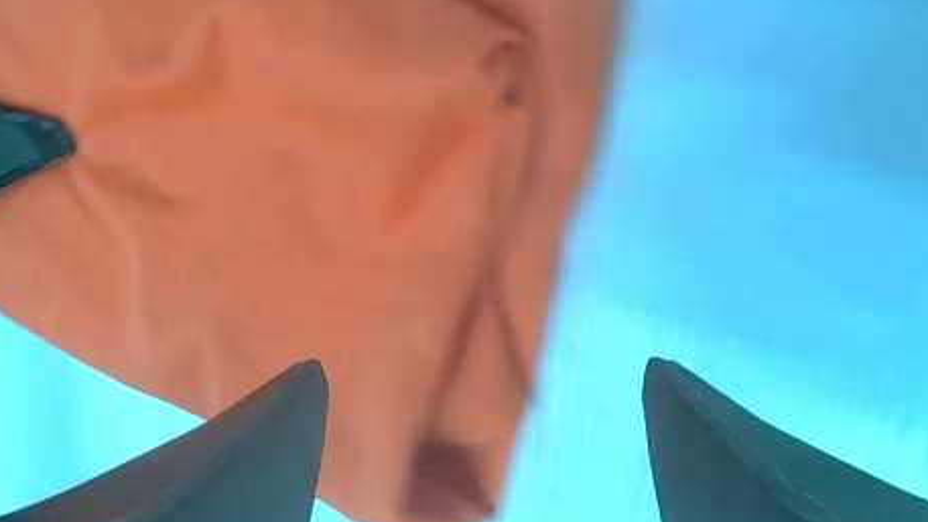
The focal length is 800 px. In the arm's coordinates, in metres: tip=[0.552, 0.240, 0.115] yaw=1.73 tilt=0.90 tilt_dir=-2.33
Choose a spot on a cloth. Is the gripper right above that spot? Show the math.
Cloth: at (336, 147)
Spot straight below the gripper: (723, 271)
Offset right in the image ~ -0.113 m
Offset up in the image ~ 0.034 m
Image right, in the arm's axes = (cos(yaw), sin(yaw)) = (cos(1.73), sin(1.73)) = (-0.159, 0.987)
Image up, in the arm's axes = (-sin(yaw), cos(yaw)) = (-0.987, -0.159)
Move = offset right * image right + offset up * image up = -0.113 * (-0.159, 0.987) + 0.034 * (-0.987, -0.159) = (-0.016, -0.117) m
Target = tip + move = (0.552, 0.240) + (-0.016, -0.117) = (0.536, 0.123) m
Length of the move = sqrt((-0.016)**2 + (-0.117)**2) = 0.118 m
Lined up (within 0.02 m)? 0.118 >= 0.02, so no
